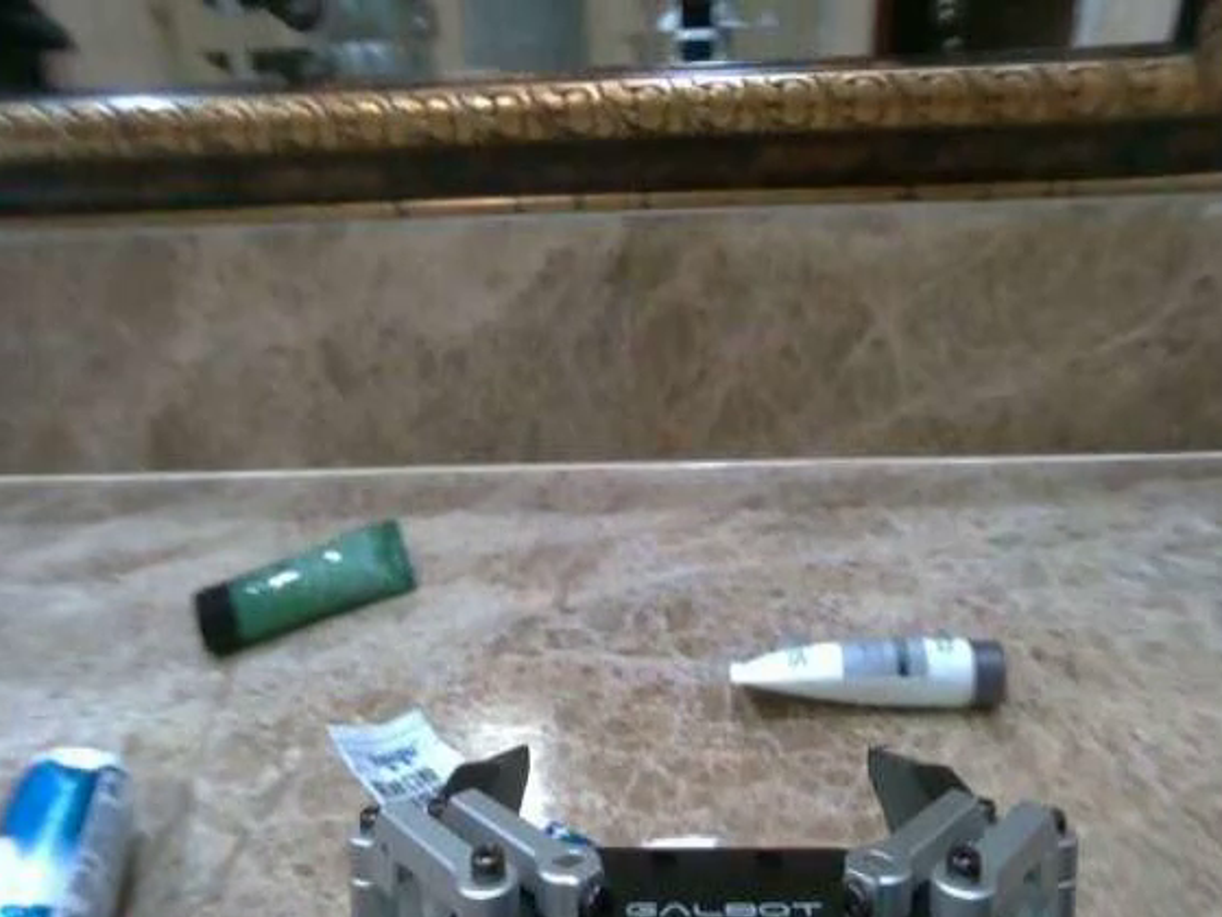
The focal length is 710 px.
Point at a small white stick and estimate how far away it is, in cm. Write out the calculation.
Pixel: (871, 671)
Endpoints: (729, 672), (1004, 672)
Size in pixels = 1004 - 729 = 275 px
Real size ≈ 11.5 cm
Distance = focal length * real size / size in pixels = 710 * 11.5 / 275 = 29.7 cm
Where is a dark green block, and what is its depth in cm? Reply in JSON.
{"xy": [310, 584], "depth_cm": 35.9}
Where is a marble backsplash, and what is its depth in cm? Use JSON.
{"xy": [660, 328], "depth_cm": 44.0}
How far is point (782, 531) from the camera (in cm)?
41.0
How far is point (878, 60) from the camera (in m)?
0.387
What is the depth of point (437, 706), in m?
0.319
